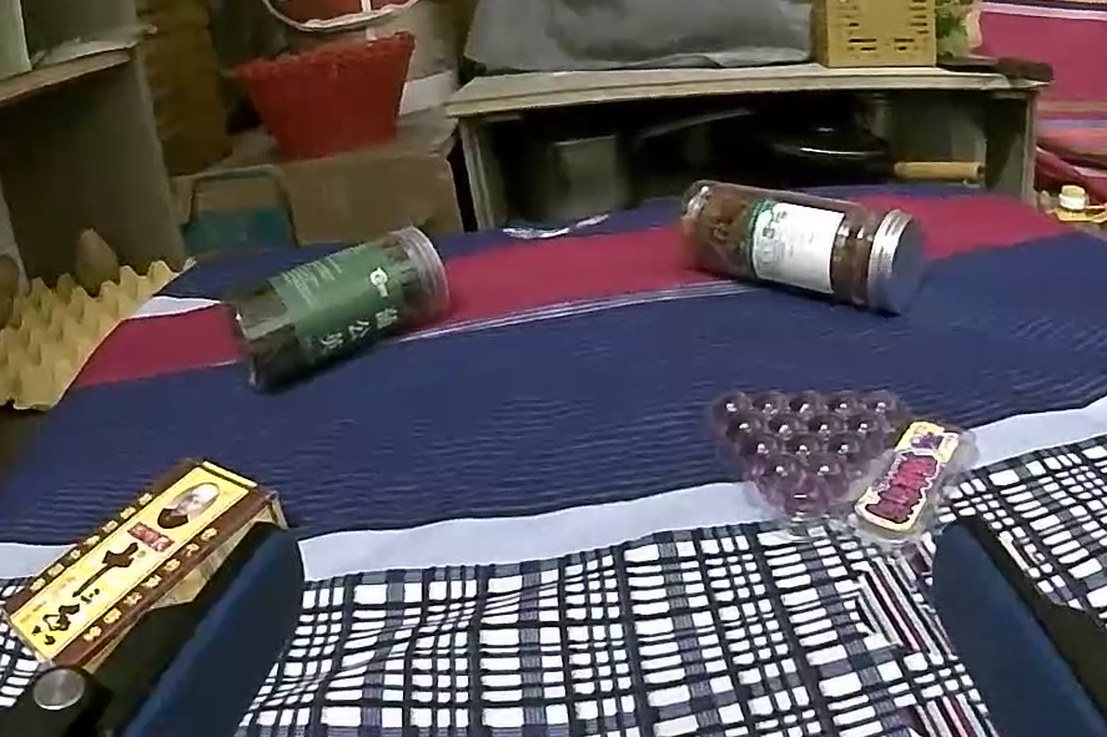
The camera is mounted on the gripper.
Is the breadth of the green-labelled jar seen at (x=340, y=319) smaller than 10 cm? yes
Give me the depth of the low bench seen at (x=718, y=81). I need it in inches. 34.1 in
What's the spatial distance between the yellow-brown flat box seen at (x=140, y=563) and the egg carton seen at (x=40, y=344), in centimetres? 55.5 cm
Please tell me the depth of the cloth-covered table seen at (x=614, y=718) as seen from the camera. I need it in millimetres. 207 mm
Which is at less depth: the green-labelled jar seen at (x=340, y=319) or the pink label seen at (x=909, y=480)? the pink label
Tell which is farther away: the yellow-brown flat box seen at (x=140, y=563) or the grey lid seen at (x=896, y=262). the grey lid
